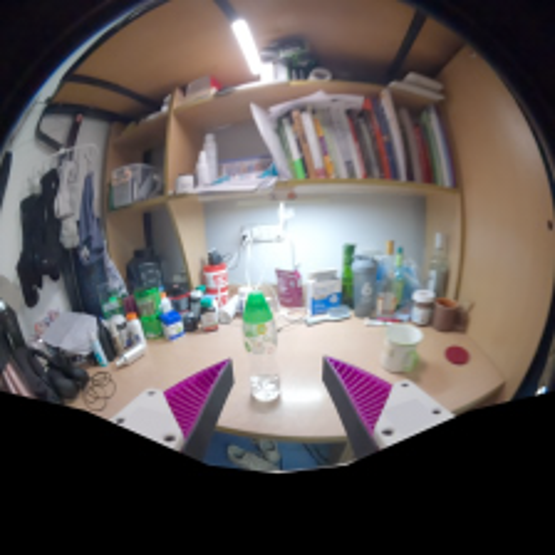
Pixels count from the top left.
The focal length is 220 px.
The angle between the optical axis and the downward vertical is 75°.
